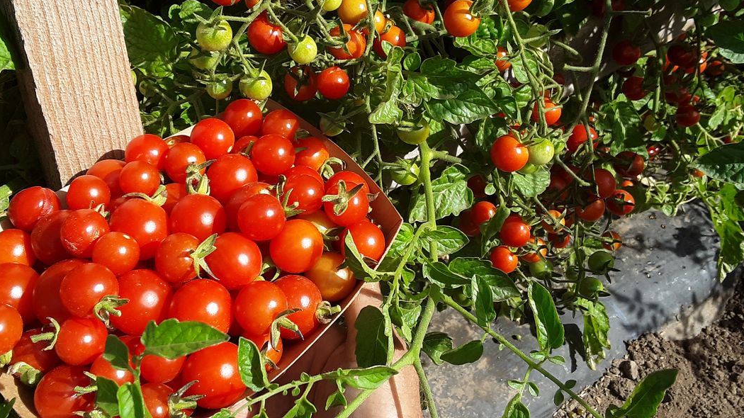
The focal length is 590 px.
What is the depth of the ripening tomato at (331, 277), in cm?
30.8
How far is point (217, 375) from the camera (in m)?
0.26
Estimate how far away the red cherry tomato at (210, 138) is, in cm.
33.8
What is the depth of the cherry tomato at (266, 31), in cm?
32.7
